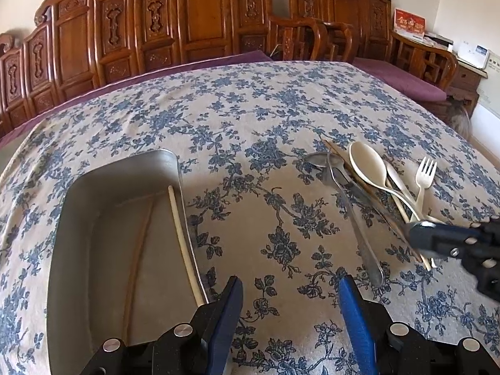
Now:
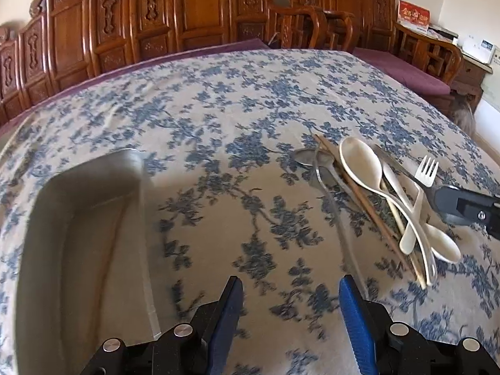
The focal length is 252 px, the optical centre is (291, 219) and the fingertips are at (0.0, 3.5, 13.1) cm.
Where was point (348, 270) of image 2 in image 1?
[362, 255]
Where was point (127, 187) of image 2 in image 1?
[156, 186]
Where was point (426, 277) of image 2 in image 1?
[431, 260]
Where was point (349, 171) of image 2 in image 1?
[358, 172]
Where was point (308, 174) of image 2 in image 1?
[321, 174]
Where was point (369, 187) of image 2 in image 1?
[376, 185]
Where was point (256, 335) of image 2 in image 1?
[286, 313]
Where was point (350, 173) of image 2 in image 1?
[359, 173]
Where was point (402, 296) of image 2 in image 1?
[410, 277]
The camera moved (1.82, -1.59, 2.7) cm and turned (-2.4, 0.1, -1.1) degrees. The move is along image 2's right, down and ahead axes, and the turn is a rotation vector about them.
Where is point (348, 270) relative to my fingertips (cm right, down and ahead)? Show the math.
Same point in image 1: (362, 255)
Lens distortion: small
With the camera's turn undone = (362, 255) rotated by (2.4, -0.1, 1.1) degrees = (361, 246)
Parallax in y = 246 - 270 = -24 px
Pixels from centre = 246 - 219 = 27 px
Depth = (focal length * move down - pixels from centre * move ahead) / parallax = (252 * (-1.59) - 27 * 2.7) / (-24) = (-400.68 - 72.9) / (-24) = -473.58 / (-24) = 19.7 cm
Right of the camera ~ 4.5 cm
Down from the camera ~ 4.2 cm
From the fingertips = (right, down, depth) - fingertips = (4.5, 4.2, 19.7) - (0.0, 3.5, 13.1) = (4.5, 0.7, 6.6) cm
Between the fingers? no
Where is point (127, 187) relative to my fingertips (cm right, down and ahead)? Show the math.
Same point in image 1: (156, 186)
Lens distortion: too large to triangulate
Depth ~ 20.7 cm
Right of the camera ~ -16.1 cm
Down from the camera ~ -3.1 cm
From the fingertips = (right, down, depth) - fingertips = (-16.1, -3.1, 20.7) - (0.0, 3.5, 13.1) = (-16.1, -6.6, 7.6) cm
Between the fingers? no
